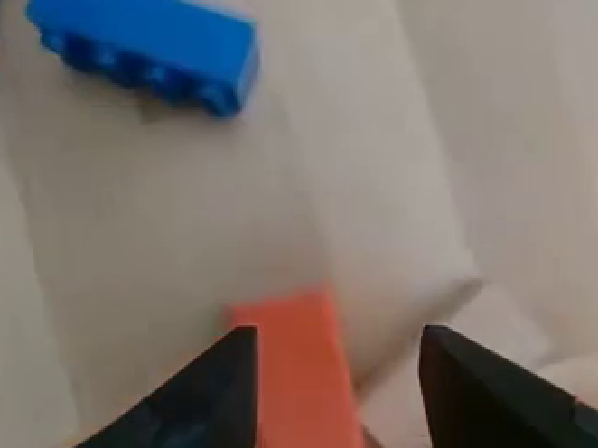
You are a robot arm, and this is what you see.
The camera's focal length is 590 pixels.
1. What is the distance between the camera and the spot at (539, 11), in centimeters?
around 20.1 cm
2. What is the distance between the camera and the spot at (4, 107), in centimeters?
around 19.8 cm
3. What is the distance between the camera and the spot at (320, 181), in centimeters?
around 19.8 cm
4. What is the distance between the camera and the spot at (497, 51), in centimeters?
around 20.1 cm
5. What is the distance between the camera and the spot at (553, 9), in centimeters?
around 20.2 cm
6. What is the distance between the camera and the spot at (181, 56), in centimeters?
around 16.8 cm
